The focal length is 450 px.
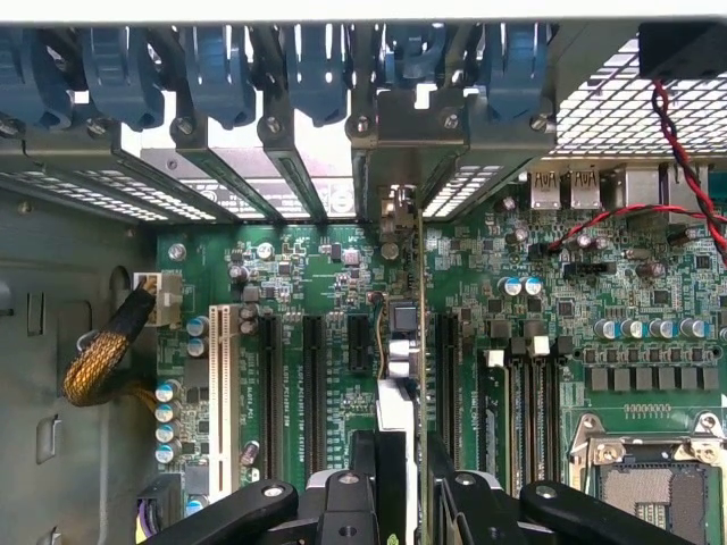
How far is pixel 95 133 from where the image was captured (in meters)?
0.10

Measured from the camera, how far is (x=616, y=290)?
211mm

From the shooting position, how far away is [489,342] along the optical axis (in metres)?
0.21

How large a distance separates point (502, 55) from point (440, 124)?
0.02 metres

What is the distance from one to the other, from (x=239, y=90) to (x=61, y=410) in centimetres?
13.4

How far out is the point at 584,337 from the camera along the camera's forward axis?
8.30 inches

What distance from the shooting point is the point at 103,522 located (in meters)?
0.18

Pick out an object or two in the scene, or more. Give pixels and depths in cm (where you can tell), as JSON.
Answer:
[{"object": "red-black wire", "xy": [682, 149]}, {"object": "motherboard", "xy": [319, 274], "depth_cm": 21.2}, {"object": "braided cable", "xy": [102, 352]}, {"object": "gpu", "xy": [402, 363], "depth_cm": 15.0}]

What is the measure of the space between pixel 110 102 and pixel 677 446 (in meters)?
0.26

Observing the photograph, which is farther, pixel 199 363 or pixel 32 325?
pixel 199 363

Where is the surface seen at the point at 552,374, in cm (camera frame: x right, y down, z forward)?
(8.8, 4.5, 20.6)

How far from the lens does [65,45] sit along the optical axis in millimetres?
92

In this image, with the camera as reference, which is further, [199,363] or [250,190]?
[199,363]

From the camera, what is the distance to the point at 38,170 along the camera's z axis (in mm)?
114

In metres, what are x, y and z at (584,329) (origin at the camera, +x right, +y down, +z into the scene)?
(0.105, 0.025, 0.211)

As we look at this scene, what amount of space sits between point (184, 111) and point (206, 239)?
0.380 ft

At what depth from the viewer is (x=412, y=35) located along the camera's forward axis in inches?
3.60
